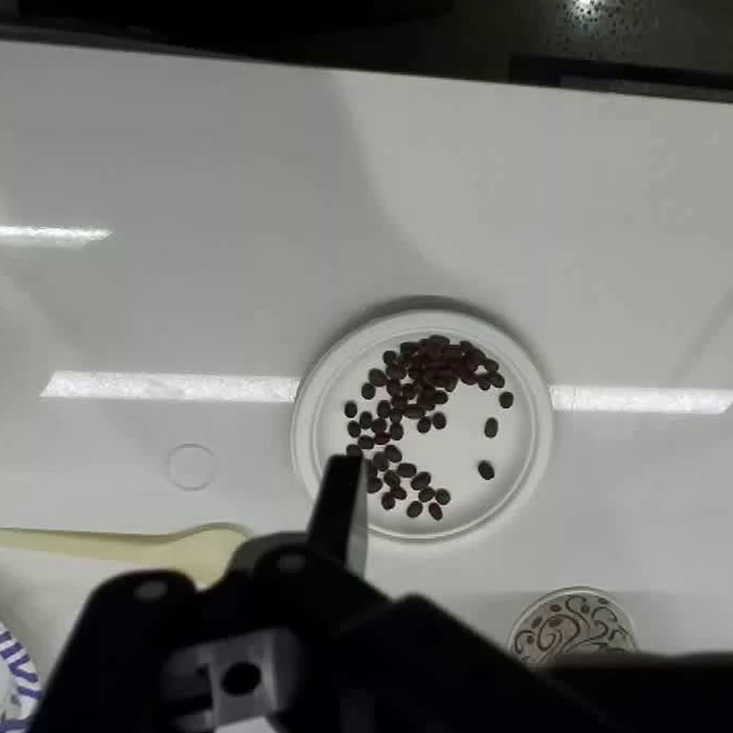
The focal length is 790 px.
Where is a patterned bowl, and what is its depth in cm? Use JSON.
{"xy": [572, 622], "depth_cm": 48.6}
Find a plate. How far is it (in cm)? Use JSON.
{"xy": [448, 450], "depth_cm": 46.9}
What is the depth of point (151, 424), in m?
0.443
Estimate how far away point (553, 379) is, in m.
0.468
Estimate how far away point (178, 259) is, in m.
0.417
